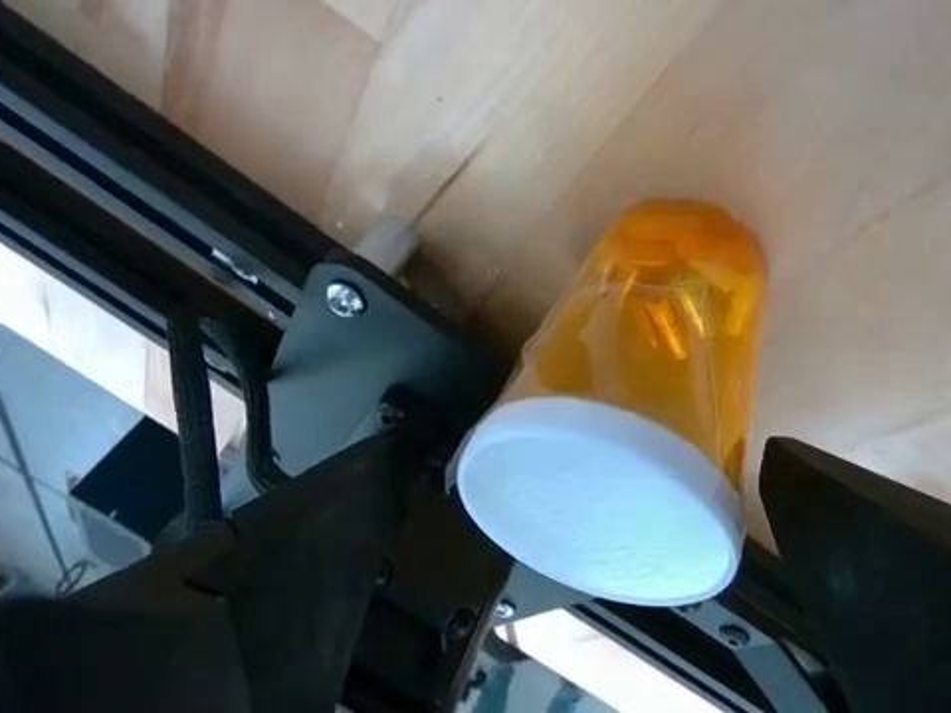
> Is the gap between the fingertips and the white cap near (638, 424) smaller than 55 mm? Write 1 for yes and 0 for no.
1
